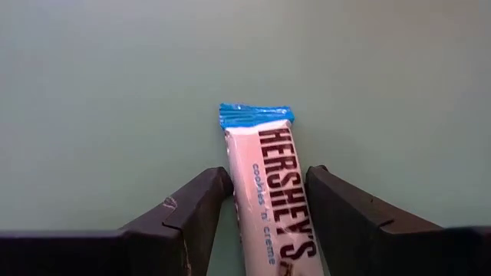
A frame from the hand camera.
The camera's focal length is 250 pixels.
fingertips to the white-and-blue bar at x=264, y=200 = 1.1 cm
